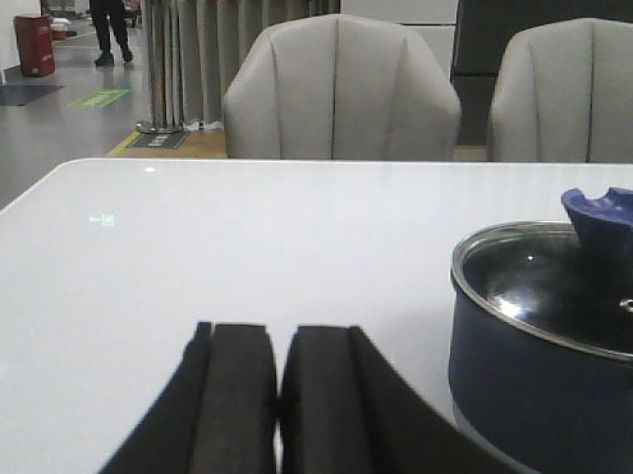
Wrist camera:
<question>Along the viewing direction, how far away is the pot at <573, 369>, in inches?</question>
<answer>Around 12.5 inches.</answer>
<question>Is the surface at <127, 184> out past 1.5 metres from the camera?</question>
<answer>No.</answer>
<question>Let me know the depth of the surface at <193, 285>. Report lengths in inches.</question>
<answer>Around 21.7 inches.</answer>
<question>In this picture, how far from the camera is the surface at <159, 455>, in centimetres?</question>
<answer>Around 7.4 centimetres.</answer>
